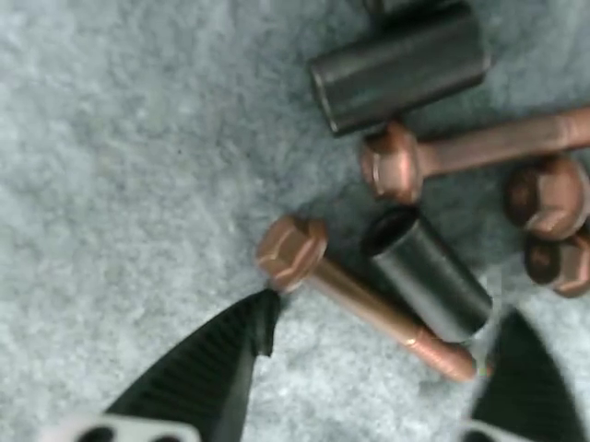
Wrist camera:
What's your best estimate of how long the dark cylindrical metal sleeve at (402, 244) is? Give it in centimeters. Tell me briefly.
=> I'd guess 3.7 cm.
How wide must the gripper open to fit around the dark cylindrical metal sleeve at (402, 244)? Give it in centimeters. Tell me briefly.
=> 1.6 cm or so.
